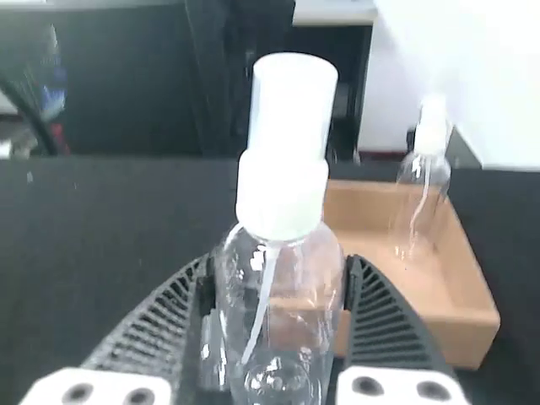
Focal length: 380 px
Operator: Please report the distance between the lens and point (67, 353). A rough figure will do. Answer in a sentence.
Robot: The distance from the camera to point (67, 353) is 286 millimeters.
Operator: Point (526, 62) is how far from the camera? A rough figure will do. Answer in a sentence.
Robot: The camera depth at point (526, 62) is 738 millimeters.
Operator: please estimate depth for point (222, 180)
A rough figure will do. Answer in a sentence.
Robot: The picture puts point (222, 180) at a depth of 449 millimeters.
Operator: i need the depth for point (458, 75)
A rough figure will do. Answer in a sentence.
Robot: The camera depth at point (458, 75) is 1030 millimeters.
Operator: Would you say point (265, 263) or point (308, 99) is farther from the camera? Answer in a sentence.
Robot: Seen from the camera, of point (265, 263) and point (308, 99) the further one is point (265, 263).
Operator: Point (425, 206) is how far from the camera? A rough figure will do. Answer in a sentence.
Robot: Point (425, 206) sits 357 millimeters from the camera.
